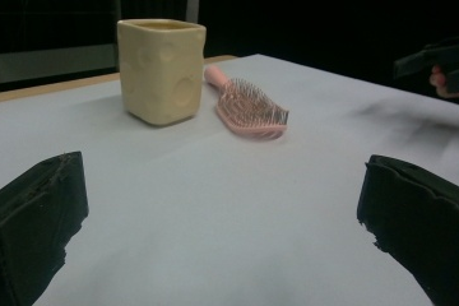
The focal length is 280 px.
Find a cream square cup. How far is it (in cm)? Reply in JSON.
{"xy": [160, 42], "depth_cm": 28.0}
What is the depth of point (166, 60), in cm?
29.2
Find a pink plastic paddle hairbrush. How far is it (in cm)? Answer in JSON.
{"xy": [255, 117], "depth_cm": 35.7}
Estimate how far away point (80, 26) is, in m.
1.730
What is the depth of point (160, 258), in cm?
18.0
